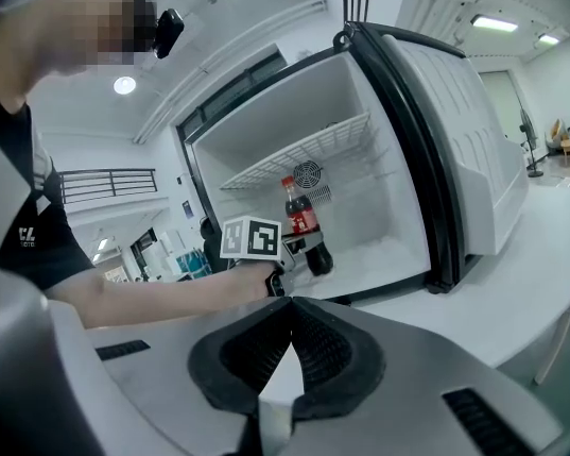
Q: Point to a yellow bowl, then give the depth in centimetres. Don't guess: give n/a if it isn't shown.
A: n/a
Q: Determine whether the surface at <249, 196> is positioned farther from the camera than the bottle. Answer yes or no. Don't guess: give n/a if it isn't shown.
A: yes
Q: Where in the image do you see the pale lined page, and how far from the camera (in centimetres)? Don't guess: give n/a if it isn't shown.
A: n/a
